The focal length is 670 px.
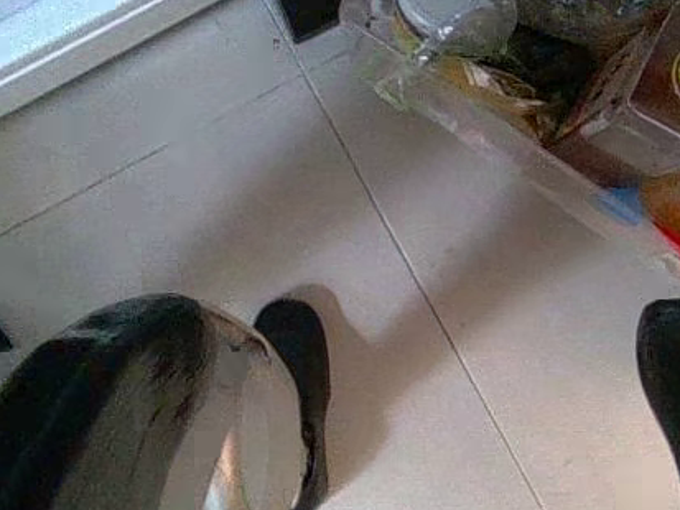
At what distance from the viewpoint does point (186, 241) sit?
0.651 m

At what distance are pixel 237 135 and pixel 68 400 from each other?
59.7 centimetres

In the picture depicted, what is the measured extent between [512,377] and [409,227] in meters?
0.174

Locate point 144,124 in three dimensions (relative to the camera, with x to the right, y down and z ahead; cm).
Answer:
(-18.5, -12.5, 65.6)

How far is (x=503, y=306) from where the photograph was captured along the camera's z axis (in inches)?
24.48

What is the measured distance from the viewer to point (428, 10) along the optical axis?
0.339 metres

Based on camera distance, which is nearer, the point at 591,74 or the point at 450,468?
the point at 591,74

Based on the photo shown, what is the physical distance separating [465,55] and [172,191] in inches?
14.96

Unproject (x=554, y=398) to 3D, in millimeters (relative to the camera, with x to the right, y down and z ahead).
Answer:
(203, 137, 613)

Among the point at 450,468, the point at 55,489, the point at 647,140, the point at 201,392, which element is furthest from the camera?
the point at 450,468

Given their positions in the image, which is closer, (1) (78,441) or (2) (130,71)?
(1) (78,441)

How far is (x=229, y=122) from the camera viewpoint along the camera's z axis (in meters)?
0.650

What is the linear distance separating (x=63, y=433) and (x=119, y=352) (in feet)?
0.043

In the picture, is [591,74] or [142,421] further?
[591,74]

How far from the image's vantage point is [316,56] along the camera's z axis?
2.113ft

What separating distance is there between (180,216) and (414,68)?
35.5cm

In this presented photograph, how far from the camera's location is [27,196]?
2.173 ft

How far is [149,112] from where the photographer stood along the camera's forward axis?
0.656 metres

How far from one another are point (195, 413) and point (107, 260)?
0.586 metres

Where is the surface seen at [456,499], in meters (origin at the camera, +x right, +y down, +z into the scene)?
(0.111, 0.233, 0.623)

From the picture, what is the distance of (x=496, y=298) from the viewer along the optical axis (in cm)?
62.3

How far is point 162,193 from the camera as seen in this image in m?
0.653

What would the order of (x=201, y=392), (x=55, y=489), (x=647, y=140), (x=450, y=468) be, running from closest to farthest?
(x=55, y=489), (x=201, y=392), (x=647, y=140), (x=450, y=468)
